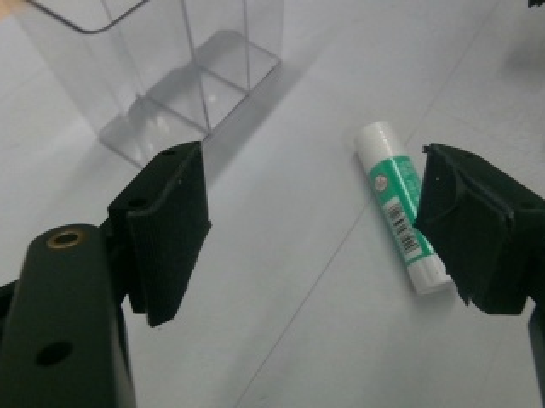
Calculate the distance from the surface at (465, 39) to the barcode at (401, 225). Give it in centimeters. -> 19.1 cm
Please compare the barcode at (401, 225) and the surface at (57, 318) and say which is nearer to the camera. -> the surface at (57, 318)
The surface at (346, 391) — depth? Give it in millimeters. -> 168 mm
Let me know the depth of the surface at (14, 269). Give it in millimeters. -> 197 mm
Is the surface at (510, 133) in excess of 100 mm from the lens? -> yep
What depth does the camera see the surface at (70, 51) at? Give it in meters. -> 0.152 m
